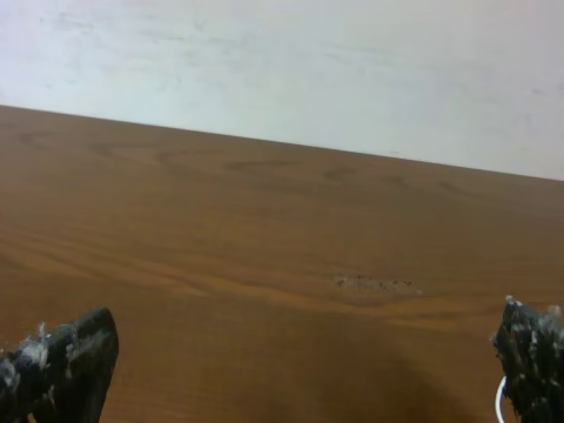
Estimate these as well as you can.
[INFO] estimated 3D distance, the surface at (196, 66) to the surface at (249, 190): 0.228 metres
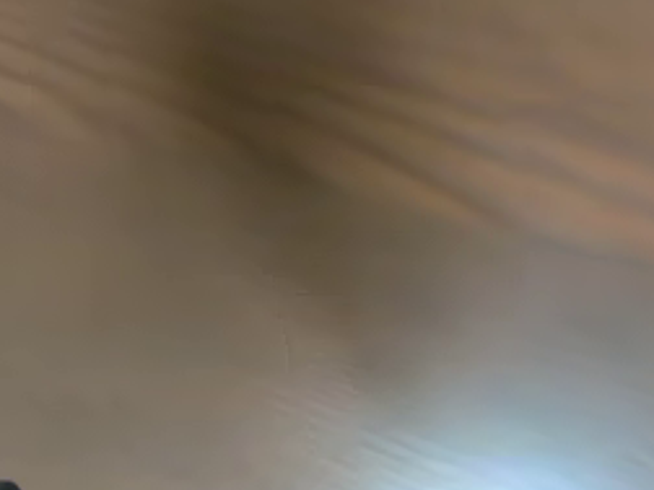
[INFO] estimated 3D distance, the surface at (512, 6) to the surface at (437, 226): 0.081 metres
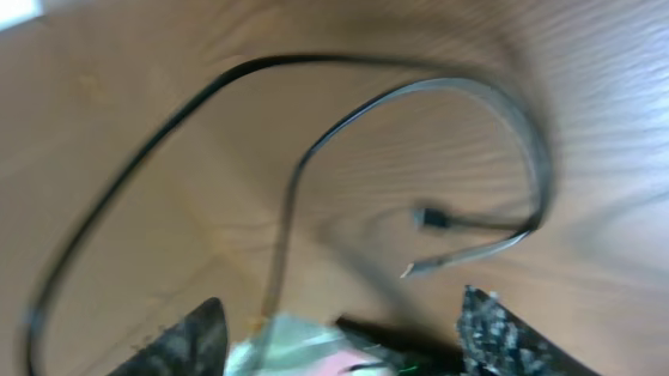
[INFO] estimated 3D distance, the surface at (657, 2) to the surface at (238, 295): 0.914 metres
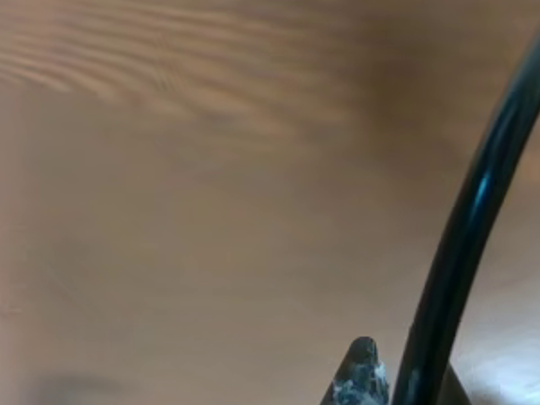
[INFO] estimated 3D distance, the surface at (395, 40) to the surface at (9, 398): 0.404 metres
